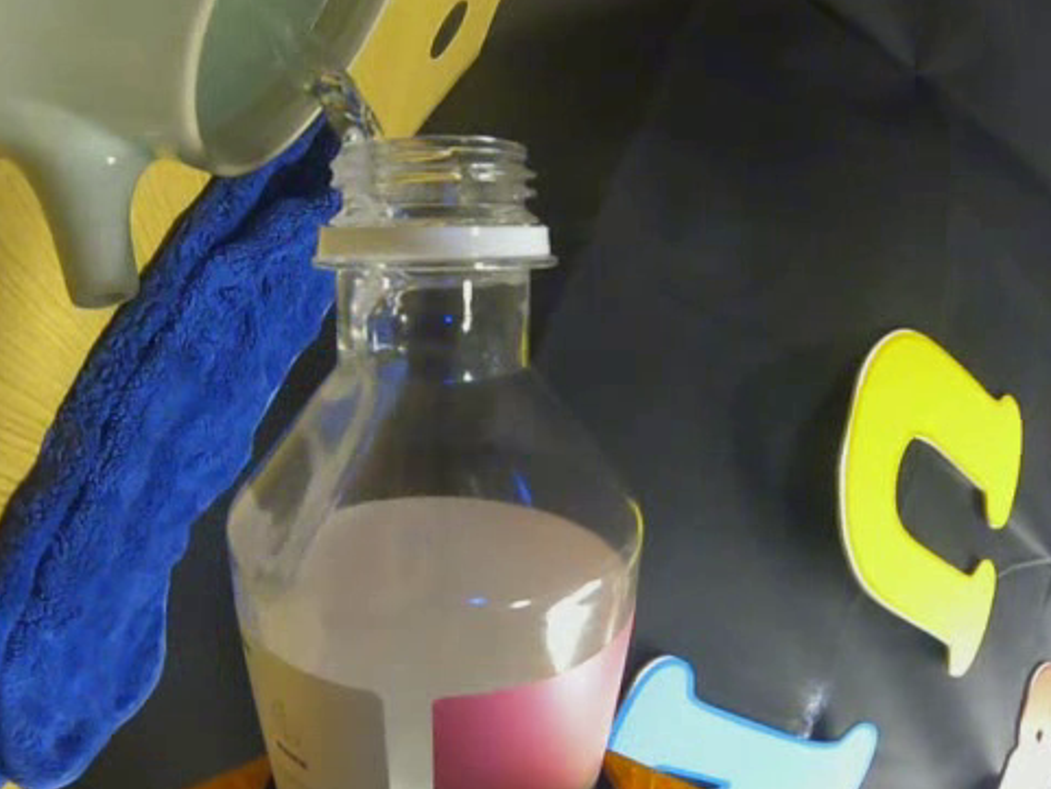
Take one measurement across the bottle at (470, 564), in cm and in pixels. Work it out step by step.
Physical span ≈ 5.1 cm
Opposite edges: (232, 564), (636, 564)
Apparent span = 636 - 232 = 404 px
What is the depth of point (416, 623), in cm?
7.5
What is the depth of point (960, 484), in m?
0.492
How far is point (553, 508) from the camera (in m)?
0.082
